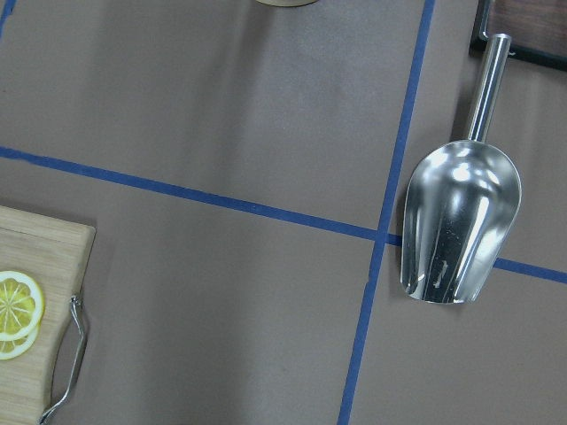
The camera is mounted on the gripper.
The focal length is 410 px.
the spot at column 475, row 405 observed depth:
377 millimetres.
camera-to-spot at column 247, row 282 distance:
381 millimetres.
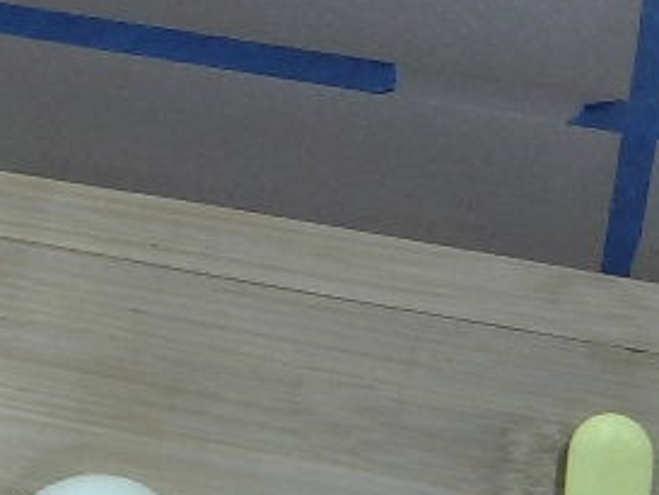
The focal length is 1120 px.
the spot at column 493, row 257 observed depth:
320 millimetres.
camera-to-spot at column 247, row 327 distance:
315 millimetres.
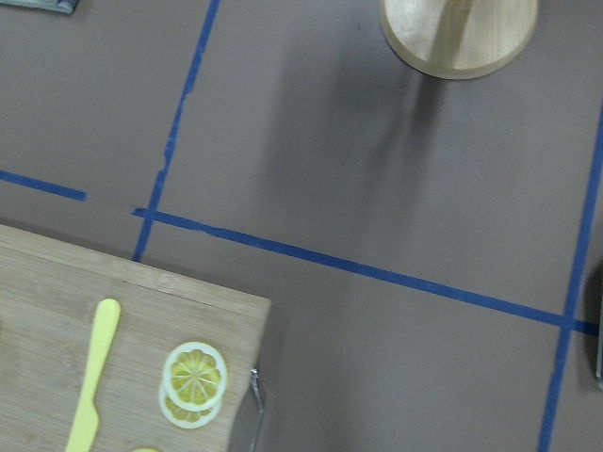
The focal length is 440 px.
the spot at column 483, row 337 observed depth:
391 millimetres.
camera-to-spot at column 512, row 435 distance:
379 millimetres.
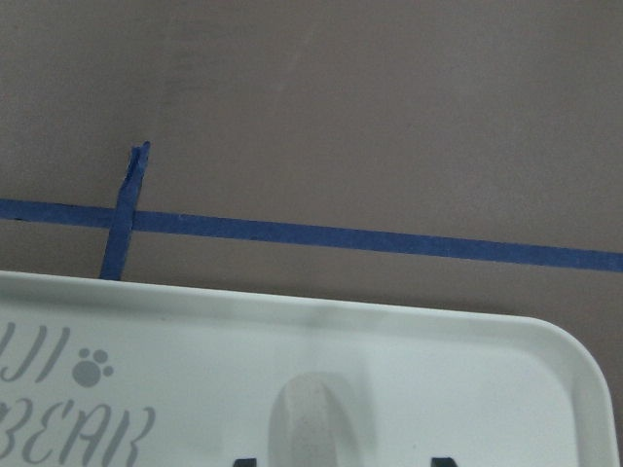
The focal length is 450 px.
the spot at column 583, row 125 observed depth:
243 millimetres.
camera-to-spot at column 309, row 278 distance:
208 millimetres.
